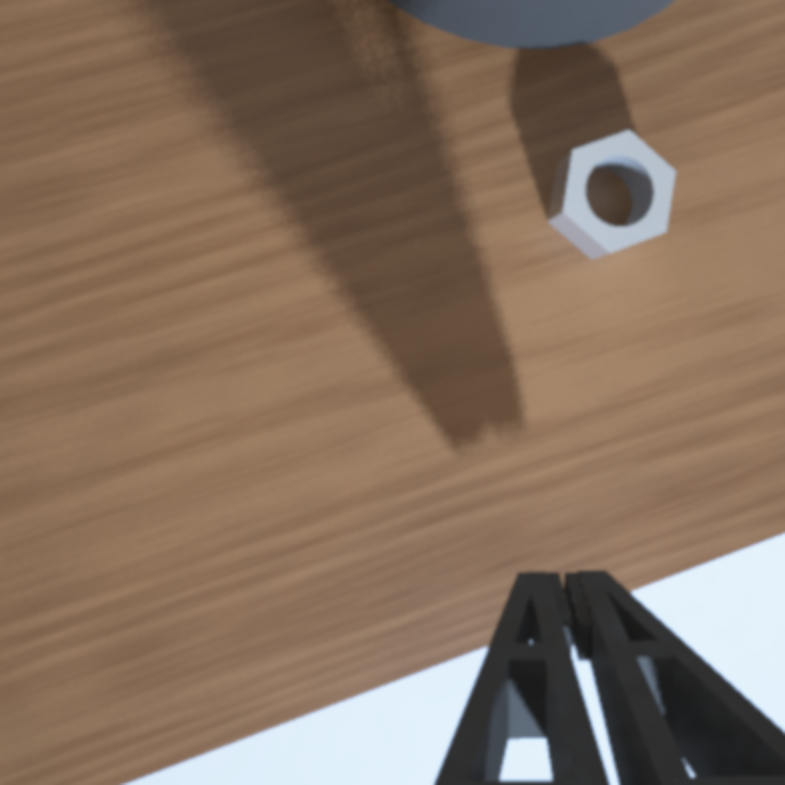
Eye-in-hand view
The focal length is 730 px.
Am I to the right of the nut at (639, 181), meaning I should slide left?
No.

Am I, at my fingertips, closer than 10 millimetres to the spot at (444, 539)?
No.

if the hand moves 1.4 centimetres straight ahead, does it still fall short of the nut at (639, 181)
Yes.

